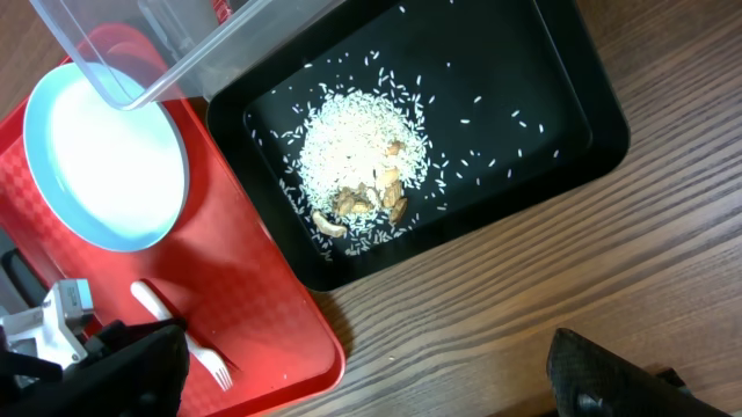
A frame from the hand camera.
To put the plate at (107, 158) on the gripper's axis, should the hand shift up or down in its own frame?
Down
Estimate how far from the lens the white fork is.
415 mm
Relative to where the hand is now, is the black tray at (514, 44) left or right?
Right
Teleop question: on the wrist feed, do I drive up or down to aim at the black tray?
Up
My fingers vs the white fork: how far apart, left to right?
251 mm to the left
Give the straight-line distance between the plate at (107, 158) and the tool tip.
396 mm
